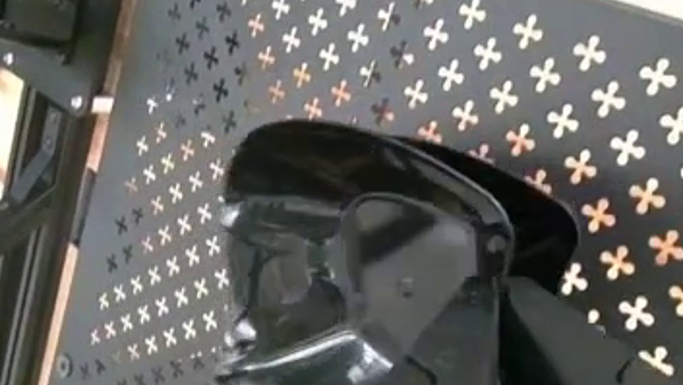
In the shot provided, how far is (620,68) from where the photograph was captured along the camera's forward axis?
12.7cm

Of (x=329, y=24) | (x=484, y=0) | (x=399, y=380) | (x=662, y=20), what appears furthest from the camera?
(x=329, y=24)

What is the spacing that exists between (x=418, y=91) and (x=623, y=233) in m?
0.063

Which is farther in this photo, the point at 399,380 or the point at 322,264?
the point at 322,264

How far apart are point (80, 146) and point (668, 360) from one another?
1.599 ft

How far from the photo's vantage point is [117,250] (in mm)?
252

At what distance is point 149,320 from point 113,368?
3.1cm

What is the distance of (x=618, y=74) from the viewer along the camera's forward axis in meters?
0.128

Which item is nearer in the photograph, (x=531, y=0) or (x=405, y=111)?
(x=531, y=0)

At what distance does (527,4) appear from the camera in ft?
0.463

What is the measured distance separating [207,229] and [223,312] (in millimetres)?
28

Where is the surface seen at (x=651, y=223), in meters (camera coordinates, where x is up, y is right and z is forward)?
(-0.007, 0.065, 0.124)

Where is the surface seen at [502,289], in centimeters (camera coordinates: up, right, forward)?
(-1.5, 2.6, 9.8)

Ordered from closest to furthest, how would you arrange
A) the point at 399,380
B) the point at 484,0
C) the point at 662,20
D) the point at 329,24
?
the point at 399,380
the point at 662,20
the point at 484,0
the point at 329,24

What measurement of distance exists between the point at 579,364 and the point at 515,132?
0.274 ft

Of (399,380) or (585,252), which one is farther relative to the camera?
(585,252)

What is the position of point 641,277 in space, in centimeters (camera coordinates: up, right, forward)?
(-1.8, 6.4, 12.5)

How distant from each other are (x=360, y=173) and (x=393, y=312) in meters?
0.028

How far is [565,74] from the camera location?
0.444ft

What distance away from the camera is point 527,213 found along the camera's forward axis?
11.9 centimetres

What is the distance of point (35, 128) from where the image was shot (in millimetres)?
556

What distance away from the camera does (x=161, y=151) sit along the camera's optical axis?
0.763 feet

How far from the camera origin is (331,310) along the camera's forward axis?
0.128m
